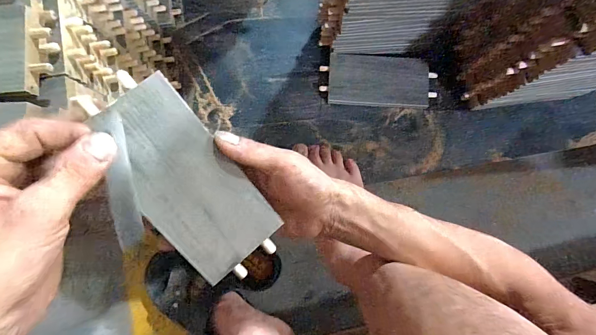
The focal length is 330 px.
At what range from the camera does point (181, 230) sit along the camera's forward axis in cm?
25.2

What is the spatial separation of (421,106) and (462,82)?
70 millimetres

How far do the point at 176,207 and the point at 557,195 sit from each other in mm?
725

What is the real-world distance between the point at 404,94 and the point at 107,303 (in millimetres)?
643

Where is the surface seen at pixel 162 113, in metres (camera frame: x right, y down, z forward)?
(-0.099, -0.040, 0.240)

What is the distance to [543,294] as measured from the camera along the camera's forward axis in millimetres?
289

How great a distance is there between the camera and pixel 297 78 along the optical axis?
1.686 ft

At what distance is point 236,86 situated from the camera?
1.694ft

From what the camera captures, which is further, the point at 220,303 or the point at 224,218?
the point at 220,303

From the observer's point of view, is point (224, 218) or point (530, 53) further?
point (530, 53)

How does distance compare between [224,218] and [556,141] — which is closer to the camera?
[224,218]

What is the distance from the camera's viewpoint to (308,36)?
0.512 metres

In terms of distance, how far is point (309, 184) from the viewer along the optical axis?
0.265 metres

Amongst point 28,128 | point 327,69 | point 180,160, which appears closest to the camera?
point 28,128

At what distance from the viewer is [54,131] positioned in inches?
7.82

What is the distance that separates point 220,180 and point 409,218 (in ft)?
0.575

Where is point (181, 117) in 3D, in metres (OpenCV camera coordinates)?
(-0.087, -0.038, 0.245)

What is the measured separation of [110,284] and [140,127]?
50.0 cm

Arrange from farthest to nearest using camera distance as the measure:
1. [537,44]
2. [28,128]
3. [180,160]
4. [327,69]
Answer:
[327,69]
[537,44]
[180,160]
[28,128]

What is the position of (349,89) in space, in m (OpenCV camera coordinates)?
(0.080, -0.122, 0.512)

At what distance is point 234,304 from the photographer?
536mm

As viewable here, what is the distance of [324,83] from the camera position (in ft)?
1.670
